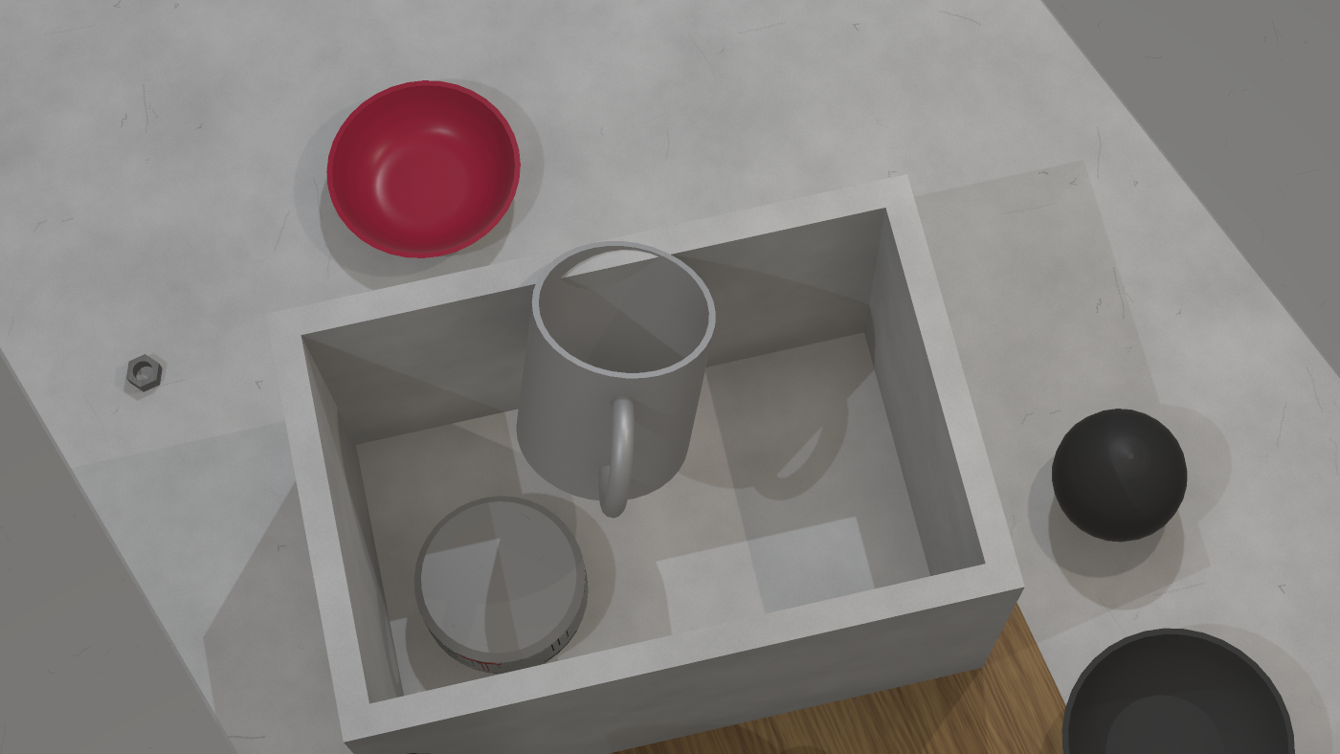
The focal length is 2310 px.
Is it more than 51 inches from the camera to the spot at [1301, 219]? Yes or no?
yes
From the camera, how far is the spot at [855, 594] (inches)? Round it.
39
distance camera the can at [501, 584]
Use inches. Round it.
45
